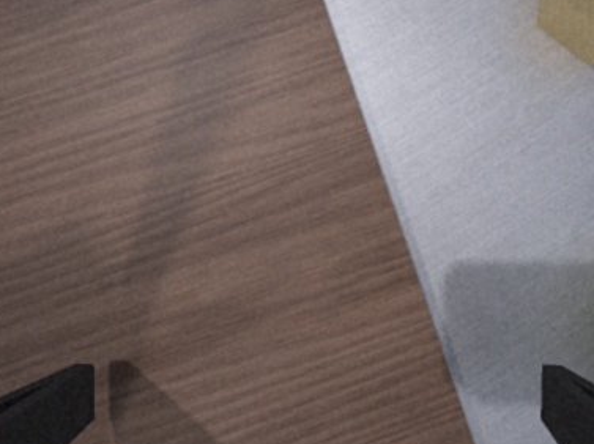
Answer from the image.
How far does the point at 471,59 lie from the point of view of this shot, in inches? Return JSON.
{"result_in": 4.6}
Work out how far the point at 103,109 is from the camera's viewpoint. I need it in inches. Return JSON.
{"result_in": 4.9}
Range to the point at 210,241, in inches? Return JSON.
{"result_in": 4.9}
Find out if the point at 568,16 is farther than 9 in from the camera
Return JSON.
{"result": false}
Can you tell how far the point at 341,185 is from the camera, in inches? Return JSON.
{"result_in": 4.8}
